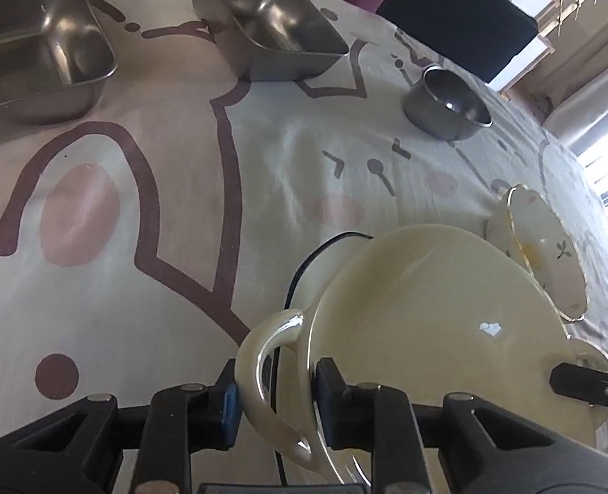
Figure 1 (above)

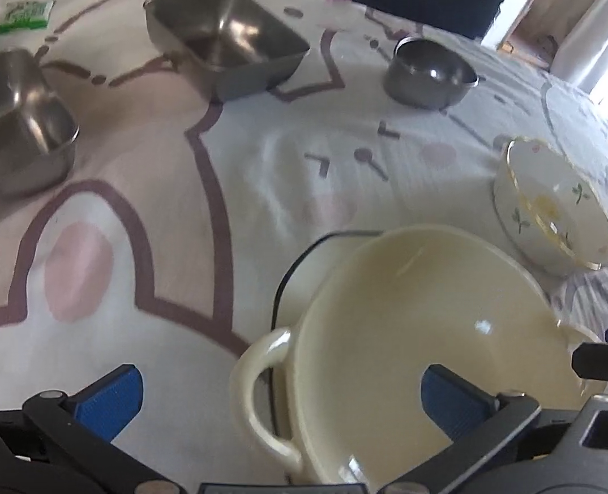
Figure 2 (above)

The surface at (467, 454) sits 69 millimeters from the camera.
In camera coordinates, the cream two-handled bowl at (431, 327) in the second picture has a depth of 231 millimeters.
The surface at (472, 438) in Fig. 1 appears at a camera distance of 74 millimeters.
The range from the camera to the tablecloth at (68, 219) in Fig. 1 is 197 millimeters.
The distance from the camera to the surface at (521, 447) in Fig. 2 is 79 millimeters.
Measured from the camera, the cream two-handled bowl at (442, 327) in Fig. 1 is 205 millimeters away.
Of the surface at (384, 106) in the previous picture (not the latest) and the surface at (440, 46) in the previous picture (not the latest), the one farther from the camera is the surface at (440, 46) in the previous picture (not the latest).
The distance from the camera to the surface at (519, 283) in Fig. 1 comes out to 213 millimeters.
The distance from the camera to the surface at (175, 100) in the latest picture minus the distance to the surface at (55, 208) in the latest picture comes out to 82 millimeters.
